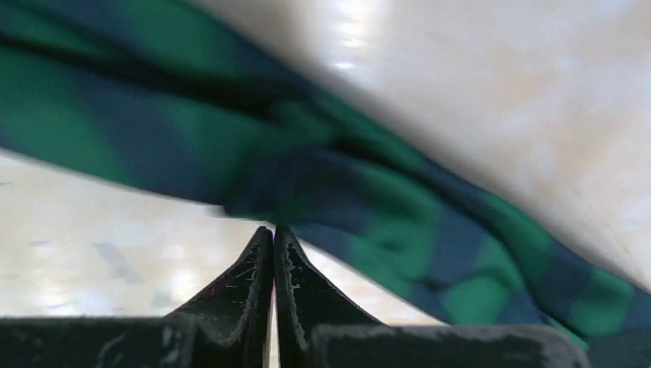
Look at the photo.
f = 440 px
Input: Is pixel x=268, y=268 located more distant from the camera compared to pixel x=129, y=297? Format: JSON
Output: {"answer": false}
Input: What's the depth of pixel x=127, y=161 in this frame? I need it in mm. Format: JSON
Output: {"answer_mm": 136}
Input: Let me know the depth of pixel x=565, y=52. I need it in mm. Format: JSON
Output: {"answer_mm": 141}
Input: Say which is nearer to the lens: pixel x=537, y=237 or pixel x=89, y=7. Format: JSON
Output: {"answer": "pixel x=89, y=7"}
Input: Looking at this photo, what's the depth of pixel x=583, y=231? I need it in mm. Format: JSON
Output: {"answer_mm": 187}
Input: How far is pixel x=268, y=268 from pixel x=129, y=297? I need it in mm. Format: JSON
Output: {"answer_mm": 102}
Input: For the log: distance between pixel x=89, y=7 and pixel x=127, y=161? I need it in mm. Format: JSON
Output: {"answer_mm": 48}
